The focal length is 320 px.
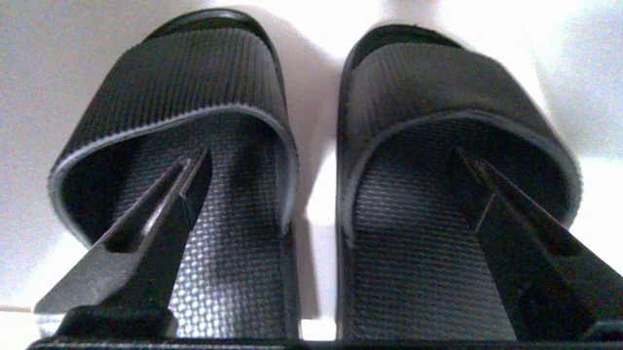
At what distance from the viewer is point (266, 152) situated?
17.1 cm
